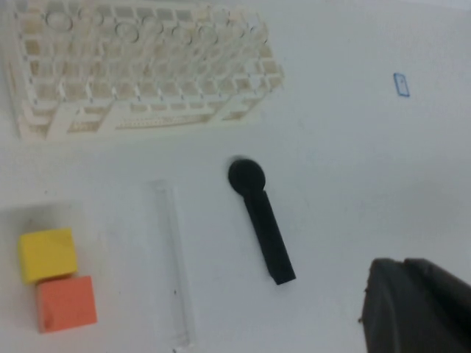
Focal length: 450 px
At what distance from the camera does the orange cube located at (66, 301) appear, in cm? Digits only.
32.6
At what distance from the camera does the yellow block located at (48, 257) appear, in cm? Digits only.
33.2
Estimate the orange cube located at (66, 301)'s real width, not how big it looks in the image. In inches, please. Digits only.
1.5
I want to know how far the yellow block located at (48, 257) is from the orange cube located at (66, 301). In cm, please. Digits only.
3.5
